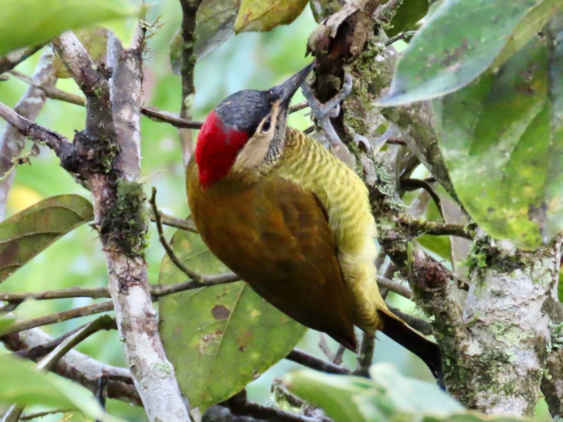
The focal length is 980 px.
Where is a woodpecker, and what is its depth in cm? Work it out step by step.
Position in the image: (292, 219)
Edge pixels: (213, 110), (438, 380)
Apparent size = √((438 - 213)² + (380 - 110)²) = 351 px
Real size ≈ 18.0 cm
Distance from the camera = focal length · real size / apparent size = 980 · 18.0 / 351 = 50.3 cm
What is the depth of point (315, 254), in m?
0.499
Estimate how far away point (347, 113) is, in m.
0.458
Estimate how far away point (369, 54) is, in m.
0.438
